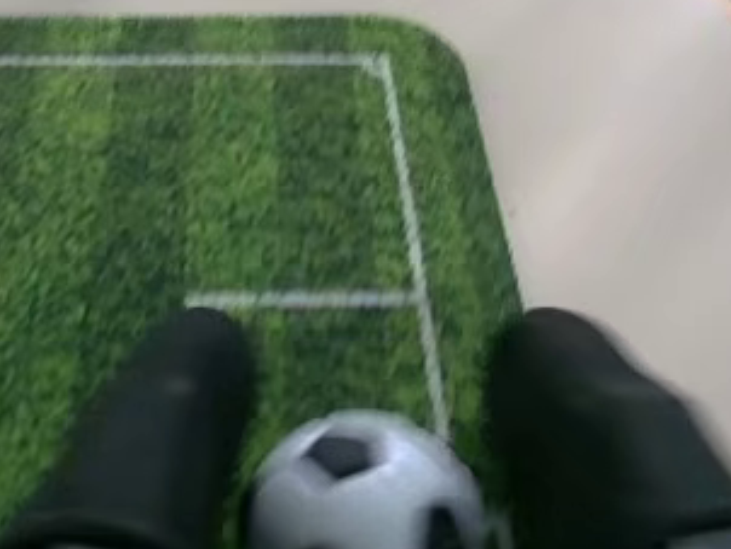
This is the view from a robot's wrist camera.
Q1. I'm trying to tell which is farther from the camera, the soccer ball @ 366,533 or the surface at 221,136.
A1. The surface at 221,136

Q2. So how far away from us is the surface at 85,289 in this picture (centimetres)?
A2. 12.2 cm

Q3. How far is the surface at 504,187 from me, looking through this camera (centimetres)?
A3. 14.3 cm

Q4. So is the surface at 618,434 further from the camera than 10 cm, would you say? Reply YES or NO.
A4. NO

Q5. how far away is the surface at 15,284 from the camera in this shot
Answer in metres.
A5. 0.121 m

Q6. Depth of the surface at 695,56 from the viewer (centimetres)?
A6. 17.5 cm

